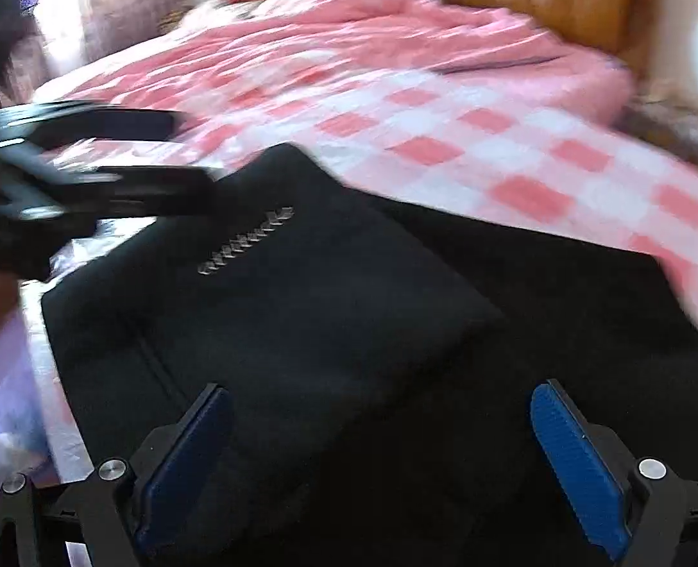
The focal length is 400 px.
Prompt: Of the two, the surface at x=620, y=384 and the surface at x=273, y=7, which one is farther back?
Response: the surface at x=273, y=7

Prompt: Q: distance between the surface at x=273, y=7 and the surface at x=305, y=256?
Response: ~176.5 cm

Prompt: what's the real distance the surface at x=385, y=33 to the surface at x=200, y=321
Response: ~105.4 cm

Prompt: Which is the closer of the two, the surface at x=305, y=256 or the surface at x=385, y=33?
Response: the surface at x=305, y=256

